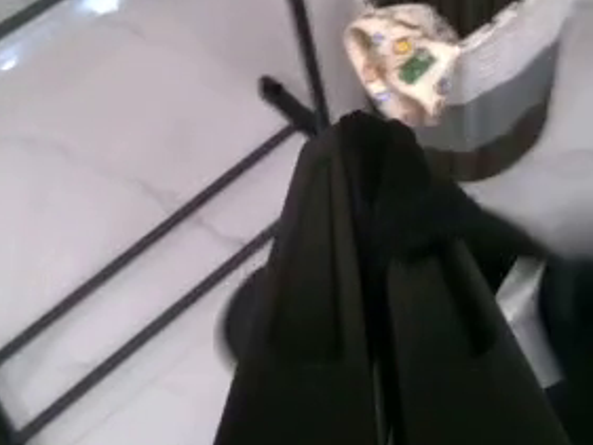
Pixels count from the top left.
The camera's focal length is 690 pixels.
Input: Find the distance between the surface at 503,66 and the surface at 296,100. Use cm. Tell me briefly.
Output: Just about 50.6cm.
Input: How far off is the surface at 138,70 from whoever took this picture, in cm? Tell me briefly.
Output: Roughly 141.4cm.
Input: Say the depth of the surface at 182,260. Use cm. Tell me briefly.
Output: Depth: 117.8cm.
